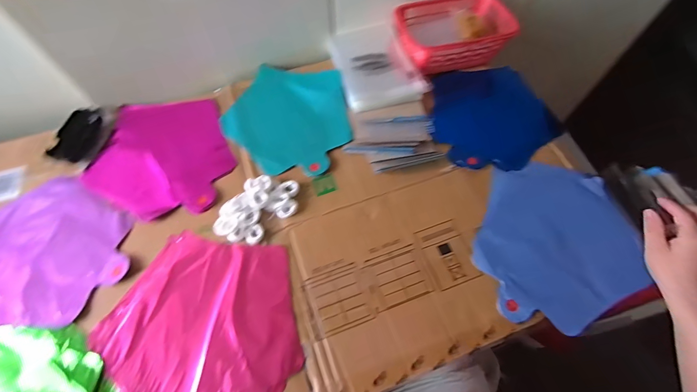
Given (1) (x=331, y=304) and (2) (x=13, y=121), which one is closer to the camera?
(1) (x=331, y=304)

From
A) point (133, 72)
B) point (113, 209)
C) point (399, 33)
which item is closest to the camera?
point (113, 209)

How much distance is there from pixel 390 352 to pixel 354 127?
35.7 cm

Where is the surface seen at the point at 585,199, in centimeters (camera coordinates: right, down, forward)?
(38.0, 0.6, 52.5)

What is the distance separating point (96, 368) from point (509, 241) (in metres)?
0.575

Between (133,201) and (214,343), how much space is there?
262 millimetres

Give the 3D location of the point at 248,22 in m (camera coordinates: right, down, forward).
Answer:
(-0.192, -0.335, 0.633)

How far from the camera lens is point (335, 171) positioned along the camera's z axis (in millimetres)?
541

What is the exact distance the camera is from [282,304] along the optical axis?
445mm

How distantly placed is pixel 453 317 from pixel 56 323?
0.524m

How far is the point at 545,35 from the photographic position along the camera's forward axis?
3.498 ft

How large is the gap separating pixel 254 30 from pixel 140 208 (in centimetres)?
39.2

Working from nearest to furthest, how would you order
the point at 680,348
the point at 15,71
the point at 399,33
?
the point at 680,348, the point at 399,33, the point at 15,71

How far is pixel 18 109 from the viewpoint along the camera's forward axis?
1103mm

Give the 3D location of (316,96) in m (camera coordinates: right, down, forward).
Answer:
(-0.058, -0.182, 0.598)

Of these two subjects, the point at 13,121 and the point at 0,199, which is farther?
the point at 13,121

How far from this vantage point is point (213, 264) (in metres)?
0.468

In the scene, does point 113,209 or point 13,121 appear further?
point 13,121

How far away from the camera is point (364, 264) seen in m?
0.467

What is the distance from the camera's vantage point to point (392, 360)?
0.422 metres

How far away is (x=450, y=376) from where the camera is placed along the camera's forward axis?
1.714ft

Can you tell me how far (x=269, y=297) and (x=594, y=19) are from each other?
1126mm

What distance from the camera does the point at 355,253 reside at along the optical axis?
0.478 metres
